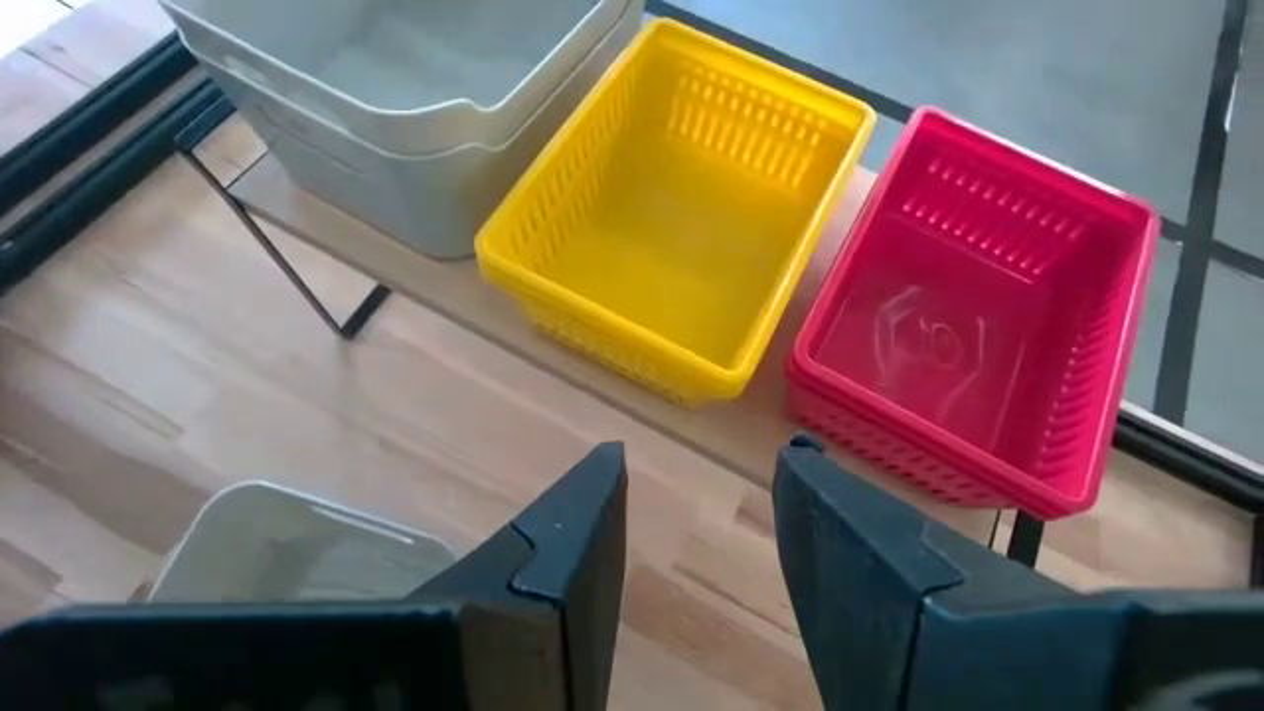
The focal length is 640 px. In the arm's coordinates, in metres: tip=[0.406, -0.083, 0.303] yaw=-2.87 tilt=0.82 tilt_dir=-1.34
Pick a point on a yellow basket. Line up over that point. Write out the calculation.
Yellow basket: pixel (646, 237)
Spot straight below the gripper: (640, 614)
Gap right in the picture ~ -0.002 m
Gap up in the picture ~ 0.163 m
Picture right, in the arm's axes = (cos(yaw), sin(yaw)) = (cos(-2.87), sin(-2.87)) = (-0.963, -0.268)
Picture up, in the arm's axes = (-sin(yaw), cos(yaw)) = (0.268, -0.963)
Move = gap right * picture right + gap up * picture up = -0.002 * (-0.963, -0.268) + 0.163 * (0.268, -0.963) = (0.046, -0.156) m
Target = tip + move = (0.406, -0.083) + (0.046, -0.156) = (0.452, -0.239) m
Length of the move = sqrt(0.046**2 + (-0.156)**2) = 0.163 m
Already lined up (within 0.02 m)? 0.163 >= 0.02, so no
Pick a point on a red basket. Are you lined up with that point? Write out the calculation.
Red basket: pixel (958, 364)
Spot straight below the gripper: (640, 614)
Gap right in the picture ~ 0.146 m
Gap up in the picture ~ 0.099 m
Picture right, in the arm's axes = (cos(yaw), sin(yaw)) = (cos(-2.87), sin(-2.87)) = (-0.963, -0.268)
Picture up, in the arm's axes = (-sin(yaw), cos(yaw)) = (0.268, -0.963)
Move = gap right * picture right + gap up * picture up = 0.146 * (-0.963, -0.268) + 0.099 * (0.268, -0.963) = (-0.114, -0.134) m
Target = tip + move = (0.406, -0.083) + (-0.114, -0.134) = (0.292, -0.217) m
Length of the move = sqrt((-0.114)**2 + (-0.134)**2) = 0.176 m
Lined up (within 0.02 m)? 0.176 >= 0.02, so no
